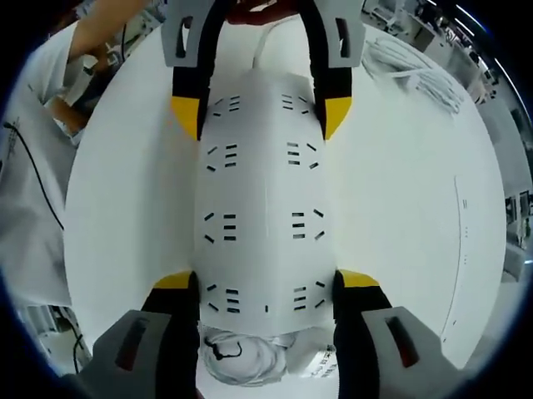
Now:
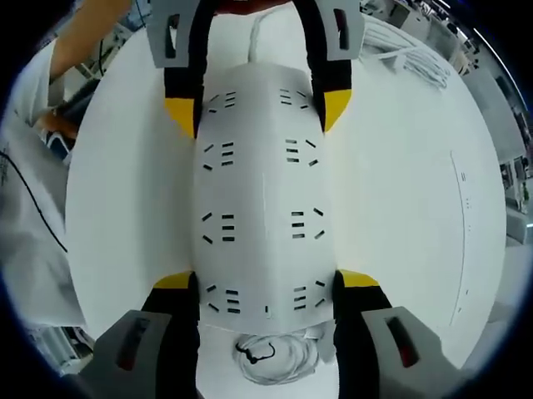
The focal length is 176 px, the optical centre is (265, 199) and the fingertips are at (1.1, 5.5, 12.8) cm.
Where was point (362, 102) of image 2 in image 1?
[368, 115]
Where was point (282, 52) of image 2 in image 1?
[287, 60]
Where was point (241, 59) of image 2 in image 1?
[247, 65]
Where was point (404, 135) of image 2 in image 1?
[408, 154]
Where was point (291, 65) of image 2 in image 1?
[295, 72]
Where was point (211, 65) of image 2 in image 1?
[218, 69]
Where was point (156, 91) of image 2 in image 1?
[166, 88]
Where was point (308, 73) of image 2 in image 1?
[311, 81]
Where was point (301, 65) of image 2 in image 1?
[304, 72]
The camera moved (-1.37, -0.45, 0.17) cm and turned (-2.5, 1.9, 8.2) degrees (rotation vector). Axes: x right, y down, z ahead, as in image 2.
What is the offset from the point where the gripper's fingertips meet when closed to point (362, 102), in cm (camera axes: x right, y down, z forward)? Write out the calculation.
Match in image 1: (368, 115)
Lens distortion: too large to triangulate
Depth: about 14.7 cm
Right of the camera: about 10.4 cm
Down from the camera: about -10.4 cm
From the fingertips = (right, down, depth) - fingertips = (10.4, -10.4, 14.7) - (1.1, 5.5, 12.8) = (9.3, -15.9, 1.9) cm
Between the fingers? no
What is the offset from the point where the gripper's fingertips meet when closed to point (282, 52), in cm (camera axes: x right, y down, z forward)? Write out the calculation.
Match in image 1: (287, 60)
Lens distortion: too large to triangulate
Depth: about 15.7 cm
Right of the camera: about 2.0 cm
Down from the camera: about -17.7 cm
From the fingertips = (right, down, depth) - fingertips = (2.0, -17.7, 15.7) - (1.1, 5.5, 12.8) = (0.9, -23.2, 2.9) cm
Between the fingers? no
